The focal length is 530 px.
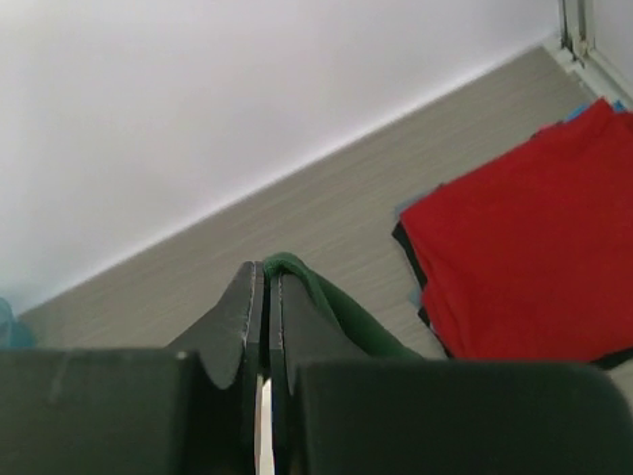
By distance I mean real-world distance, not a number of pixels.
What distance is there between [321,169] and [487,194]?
289mm

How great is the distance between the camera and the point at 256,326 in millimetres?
97

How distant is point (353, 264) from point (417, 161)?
0.541 feet

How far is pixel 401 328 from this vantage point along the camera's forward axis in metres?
0.62

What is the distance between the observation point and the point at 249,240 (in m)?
0.77

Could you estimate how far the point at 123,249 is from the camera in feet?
2.83

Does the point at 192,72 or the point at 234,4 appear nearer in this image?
the point at 234,4

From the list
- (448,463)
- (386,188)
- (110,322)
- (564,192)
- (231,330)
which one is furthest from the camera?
(110,322)

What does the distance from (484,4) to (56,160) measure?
1.947ft

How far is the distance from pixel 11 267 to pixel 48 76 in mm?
389

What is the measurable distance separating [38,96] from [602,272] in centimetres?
63.0

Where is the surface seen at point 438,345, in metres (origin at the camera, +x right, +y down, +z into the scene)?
(0.131, 0.117, 0.589)

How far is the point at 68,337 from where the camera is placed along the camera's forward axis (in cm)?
83.7

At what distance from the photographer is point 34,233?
787 millimetres

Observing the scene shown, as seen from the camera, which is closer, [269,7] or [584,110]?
[584,110]

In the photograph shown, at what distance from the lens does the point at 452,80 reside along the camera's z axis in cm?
74.3

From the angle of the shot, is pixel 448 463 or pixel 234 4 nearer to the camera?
pixel 448 463

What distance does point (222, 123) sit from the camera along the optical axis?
709 mm

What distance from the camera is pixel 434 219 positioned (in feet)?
1.85

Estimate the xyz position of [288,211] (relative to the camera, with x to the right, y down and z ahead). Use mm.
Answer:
(-41, -38, 767)

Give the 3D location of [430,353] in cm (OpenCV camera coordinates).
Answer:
(12.3, 12.6, 58.9)

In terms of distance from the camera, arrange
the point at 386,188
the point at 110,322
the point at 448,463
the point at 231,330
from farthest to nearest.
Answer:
the point at 110,322 → the point at 386,188 → the point at 231,330 → the point at 448,463

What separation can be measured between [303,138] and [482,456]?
2.460ft
